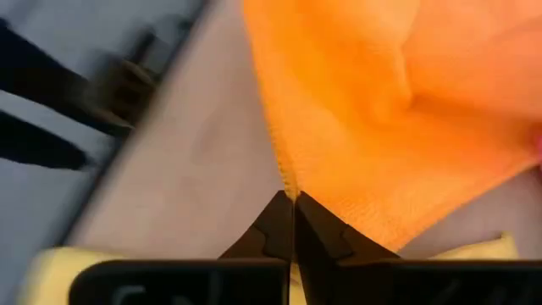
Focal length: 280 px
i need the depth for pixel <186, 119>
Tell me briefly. It's roughly 23.8 cm from the lens.
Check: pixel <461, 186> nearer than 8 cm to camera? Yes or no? no
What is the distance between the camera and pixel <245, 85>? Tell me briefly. It's about 24.0 cm away.
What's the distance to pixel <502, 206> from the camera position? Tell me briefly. The camera is 17.9 cm from pixel <502, 206>.
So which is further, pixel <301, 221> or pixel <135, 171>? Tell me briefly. Looks like pixel <135, 171>.
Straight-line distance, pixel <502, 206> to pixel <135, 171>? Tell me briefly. My estimate is 27.2 cm.
